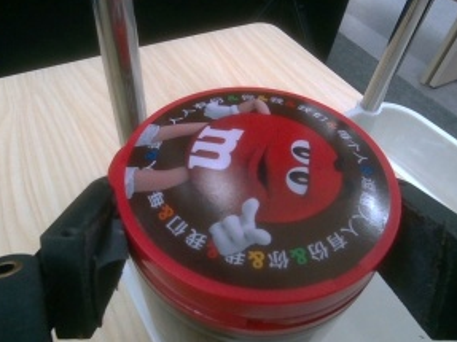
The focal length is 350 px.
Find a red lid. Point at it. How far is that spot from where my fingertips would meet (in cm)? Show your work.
Where the fingertips would meet: pixel (240, 188), depth: about 11.2 cm
Red lid: pixel (253, 180), depth: about 8.0 cm
Forward = object depth - fingertip depth = 8.0 - 11.2 = -3.2 cm
Right of the fingertips: about 0.1 cm
Down from the fingertips: about -0.4 cm
Straight-line distance = sqrt(forward^2 + right^2 + down^2) = sqrt((-3.2)^2 + 0.1^2 + (-0.4)^2) = 3.2 cm
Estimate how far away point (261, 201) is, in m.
0.076
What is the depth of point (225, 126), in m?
0.091
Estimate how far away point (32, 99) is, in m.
0.337
